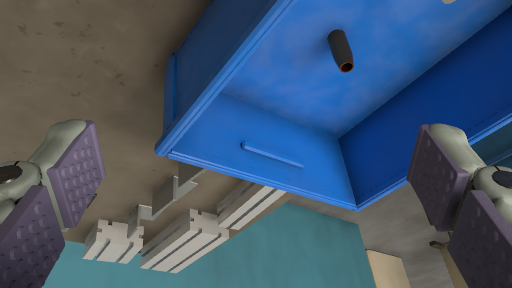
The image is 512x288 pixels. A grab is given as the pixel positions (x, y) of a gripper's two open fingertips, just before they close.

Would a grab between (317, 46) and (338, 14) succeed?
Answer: No

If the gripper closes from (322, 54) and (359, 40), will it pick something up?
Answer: Yes

